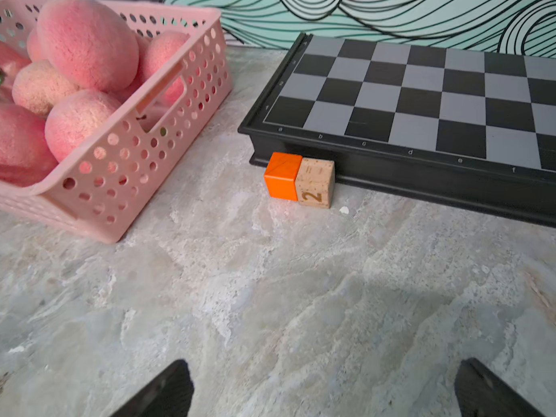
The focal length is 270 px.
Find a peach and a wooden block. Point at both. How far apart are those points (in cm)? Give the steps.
Peach: at (87, 40), depth ≈ 24.1 cm
Wooden block: at (315, 180), depth ≈ 23.0 cm
Offset in the image plane ≈ 23.6 cm
Depth offset = 24.1 - 23.0 = 1.1 cm
Total distance = sqrt(offset in the image plane^2 + depth offset^2) = sqrt(23.6^2 + 1.1^2) = 23.6 cm
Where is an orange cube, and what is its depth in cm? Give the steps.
Position in the image: (283, 167)
Edges: (264, 173), (295, 177)
Apparent size = sqrt((295 - 264)^2 + (177 - 173)^2) = 31 px
Physical size ≈ 2.9 cm
Distance from the camera = focal length * physical size / apparent size = 270 * 2.9 / 31 = 25.3 cm
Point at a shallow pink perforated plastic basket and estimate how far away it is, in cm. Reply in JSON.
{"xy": [90, 199], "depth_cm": 20.5}
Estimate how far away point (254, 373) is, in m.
0.19
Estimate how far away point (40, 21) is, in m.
0.23
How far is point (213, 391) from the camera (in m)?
0.18
